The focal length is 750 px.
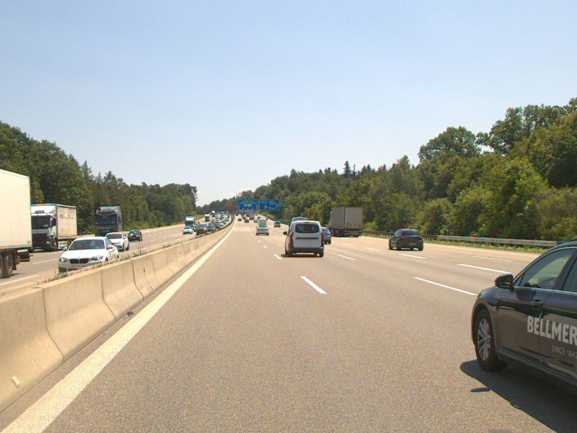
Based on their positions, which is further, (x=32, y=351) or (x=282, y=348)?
(x=282, y=348)

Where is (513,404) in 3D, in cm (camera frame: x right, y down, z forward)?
(198, 158, 666)

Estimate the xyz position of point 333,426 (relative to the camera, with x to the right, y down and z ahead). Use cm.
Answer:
(35, 154, 577)

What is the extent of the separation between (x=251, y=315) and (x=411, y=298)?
15.9 feet

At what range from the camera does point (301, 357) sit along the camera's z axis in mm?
8809

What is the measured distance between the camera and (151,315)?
1274 cm

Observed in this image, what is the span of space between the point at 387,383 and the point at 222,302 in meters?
7.88

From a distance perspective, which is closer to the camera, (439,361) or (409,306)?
(439,361)

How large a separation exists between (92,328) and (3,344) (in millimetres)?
3456

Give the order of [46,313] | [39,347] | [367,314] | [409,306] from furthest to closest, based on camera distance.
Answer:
1. [409,306]
2. [367,314]
3. [46,313]
4. [39,347]

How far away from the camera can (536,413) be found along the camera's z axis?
6.30 meters

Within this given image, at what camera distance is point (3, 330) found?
6.66m

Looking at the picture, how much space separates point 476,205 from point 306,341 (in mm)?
72695

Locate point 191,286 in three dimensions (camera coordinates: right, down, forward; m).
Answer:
(-2.47, 1.68, 18.85)

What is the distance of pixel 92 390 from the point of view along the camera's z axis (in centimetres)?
687

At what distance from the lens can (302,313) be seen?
13185 mm

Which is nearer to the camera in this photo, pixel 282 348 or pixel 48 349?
pixel 48 349

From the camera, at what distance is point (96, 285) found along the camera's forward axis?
11.2m

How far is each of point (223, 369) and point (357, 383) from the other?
1.51m

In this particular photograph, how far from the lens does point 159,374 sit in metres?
7.63

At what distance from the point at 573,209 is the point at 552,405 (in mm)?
55741

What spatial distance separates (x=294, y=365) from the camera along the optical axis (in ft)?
27.3

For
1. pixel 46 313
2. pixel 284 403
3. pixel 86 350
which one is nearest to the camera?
pixel 284 403
